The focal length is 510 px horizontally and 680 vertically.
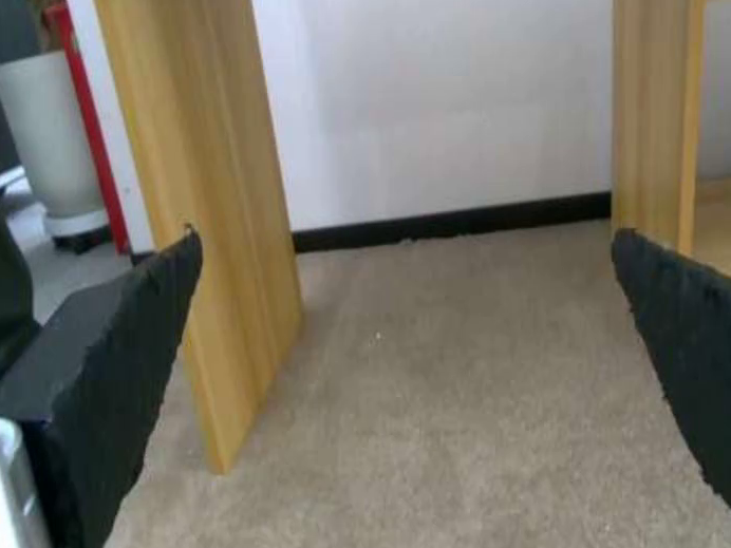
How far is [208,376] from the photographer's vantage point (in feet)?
2.316

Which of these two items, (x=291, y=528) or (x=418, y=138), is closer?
(x=291, y=528)

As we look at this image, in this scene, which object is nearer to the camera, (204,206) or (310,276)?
(204,206)

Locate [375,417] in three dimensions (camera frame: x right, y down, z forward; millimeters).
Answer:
(14, 164, 782)

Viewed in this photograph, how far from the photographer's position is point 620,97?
89.6cm

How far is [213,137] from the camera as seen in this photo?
0.746 metres

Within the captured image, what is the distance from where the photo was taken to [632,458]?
627mm

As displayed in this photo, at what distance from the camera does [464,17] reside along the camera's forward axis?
42.70 inches

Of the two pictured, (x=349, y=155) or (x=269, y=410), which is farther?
(x=349, y=155)

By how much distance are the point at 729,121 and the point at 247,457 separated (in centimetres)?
107.7

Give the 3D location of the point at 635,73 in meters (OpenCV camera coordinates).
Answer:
(0.439, -0.246, 0.808)

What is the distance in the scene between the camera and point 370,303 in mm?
1055

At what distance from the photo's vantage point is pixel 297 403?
846 mm

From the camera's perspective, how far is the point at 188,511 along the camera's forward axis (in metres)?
0.707

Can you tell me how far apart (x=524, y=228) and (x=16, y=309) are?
1.016 m

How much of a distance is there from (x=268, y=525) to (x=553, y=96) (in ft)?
2.856

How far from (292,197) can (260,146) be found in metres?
0.372

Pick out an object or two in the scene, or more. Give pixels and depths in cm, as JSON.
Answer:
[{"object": "wooden table leg", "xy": [199, 138], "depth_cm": 70.7}]
